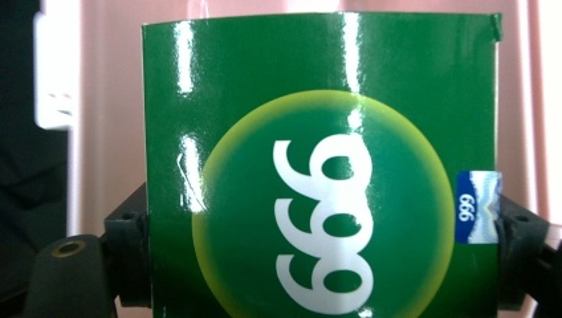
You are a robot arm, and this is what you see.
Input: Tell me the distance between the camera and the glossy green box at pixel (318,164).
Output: Looks like 62 millimeters.
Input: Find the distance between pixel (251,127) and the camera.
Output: It's 62 millimeters away.
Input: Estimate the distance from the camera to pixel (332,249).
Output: The camera is 63 millimeters from pixel (332,249).
